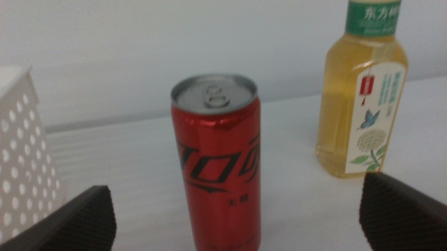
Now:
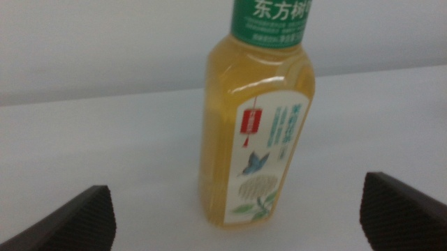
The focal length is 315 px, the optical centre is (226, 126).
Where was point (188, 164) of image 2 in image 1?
[306, 144]
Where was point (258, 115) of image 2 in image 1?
[372, 80]
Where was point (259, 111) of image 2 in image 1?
[372, 77]
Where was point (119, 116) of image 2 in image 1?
hidden
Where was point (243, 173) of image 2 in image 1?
[361, 127]
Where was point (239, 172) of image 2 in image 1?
[358, 126]
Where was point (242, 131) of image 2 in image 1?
[361, 93]
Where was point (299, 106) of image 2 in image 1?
[399, 73]
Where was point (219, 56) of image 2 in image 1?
[340, 49]
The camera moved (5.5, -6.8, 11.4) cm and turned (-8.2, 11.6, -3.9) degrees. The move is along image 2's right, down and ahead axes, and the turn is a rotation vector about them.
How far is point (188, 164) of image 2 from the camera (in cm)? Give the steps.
Same point in image 1: (306, 144)
Lens distortion: small
Without the rotation = (306, 144) rotated by (8.2, -11.6, 3.9) degrees = (241, 102)
Parallax in y = 102 - 164 = -62 px
Pixels from centre = 102 - 126 = -24 px
Depth = (focal length * move down - pixels from centre * move ahead) / parallax = (315 * (-6.8) - (-24) * 11.4) / (-62) = (-2142 - (-273.6)) / (-62) = -1868.4 / (-62) = 30.1 cm
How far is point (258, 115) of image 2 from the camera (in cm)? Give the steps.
Same point in image 1: (372, 80)
Lens distortion: small
Without the rotation = (372, 80) rotated by (8.2, -11.6, 3.9) degrees = (307, 45)
Parallax in y = 45 - 115 = -70 px
Pixels from centre = 45 - 126 = -81 px
Depth = (focal length * move down - pixels from centre * move ahead) / parallax = (315 * (-6.8) - (-81) * 11.4) / (-70) = (-2142 - (-923.4)) / (-70) = -1218.6 / (-70) = 17.4 cm
